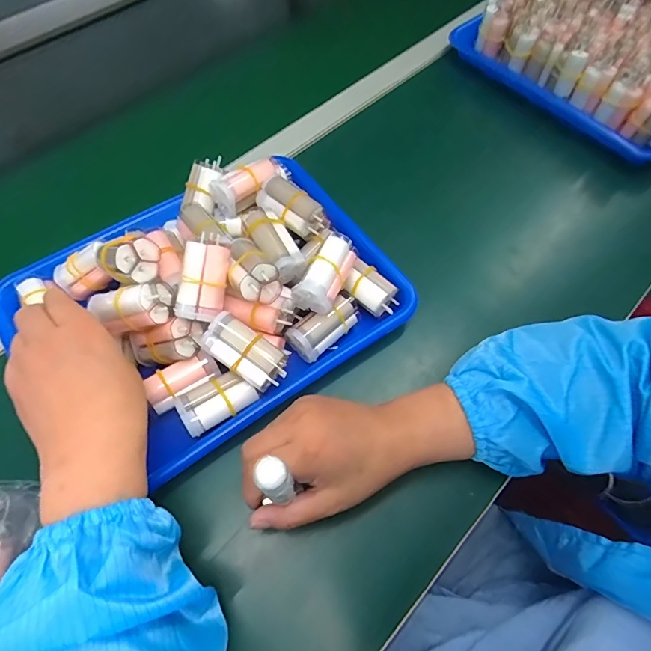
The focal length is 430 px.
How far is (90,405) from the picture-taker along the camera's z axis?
0.270m

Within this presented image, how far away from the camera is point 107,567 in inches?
9.02

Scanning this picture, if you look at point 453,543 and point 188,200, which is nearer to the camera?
point 453,543

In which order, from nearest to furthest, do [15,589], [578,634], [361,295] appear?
[15,589], [578,634], [361,295]

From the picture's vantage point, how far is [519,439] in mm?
319

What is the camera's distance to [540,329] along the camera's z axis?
374mm

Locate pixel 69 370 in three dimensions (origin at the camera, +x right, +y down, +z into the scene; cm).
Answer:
(-16.4, 2.9, 27.6)

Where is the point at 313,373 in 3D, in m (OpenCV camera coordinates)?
(-0.011, 0.042, 0.372)

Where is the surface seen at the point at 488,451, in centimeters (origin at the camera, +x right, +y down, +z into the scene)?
(12.4, 9.6, 32.7)

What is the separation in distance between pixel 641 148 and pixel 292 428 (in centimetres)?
55.6

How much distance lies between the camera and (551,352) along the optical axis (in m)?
0.349

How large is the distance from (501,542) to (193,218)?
45.9cm

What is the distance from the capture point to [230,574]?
0.347m

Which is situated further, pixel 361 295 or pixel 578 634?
pixel 361 295

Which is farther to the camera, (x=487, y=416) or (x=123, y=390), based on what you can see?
(x=487, y=416)

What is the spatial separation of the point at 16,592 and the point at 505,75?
743 mm

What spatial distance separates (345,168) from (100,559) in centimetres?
61.3

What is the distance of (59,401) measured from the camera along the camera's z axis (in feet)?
0.879

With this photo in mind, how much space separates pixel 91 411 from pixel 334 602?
0.245m

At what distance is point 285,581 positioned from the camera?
0.355 meters

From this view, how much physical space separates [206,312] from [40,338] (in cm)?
11.3

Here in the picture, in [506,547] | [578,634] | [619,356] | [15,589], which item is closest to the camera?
[15,589]

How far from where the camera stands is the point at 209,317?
1.127ft
